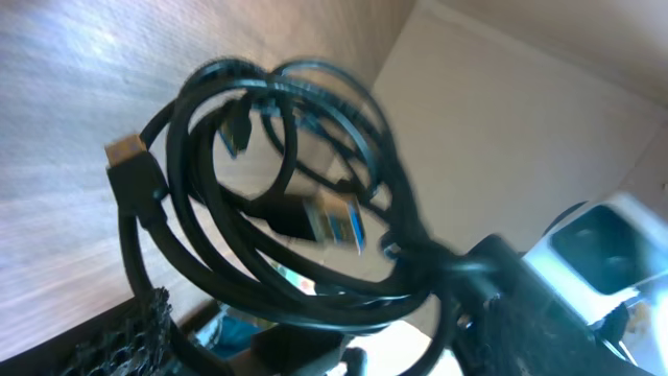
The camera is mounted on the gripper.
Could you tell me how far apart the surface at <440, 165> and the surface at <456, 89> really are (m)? roughly 0.197 metres
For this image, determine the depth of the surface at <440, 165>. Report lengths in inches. roughly 34.9 inches
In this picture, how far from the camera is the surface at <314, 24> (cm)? roughly 37.5 centimetres
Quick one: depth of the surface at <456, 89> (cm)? roughly 86.0 centimetres
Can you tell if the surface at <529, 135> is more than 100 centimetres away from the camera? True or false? false
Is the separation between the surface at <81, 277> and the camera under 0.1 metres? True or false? false
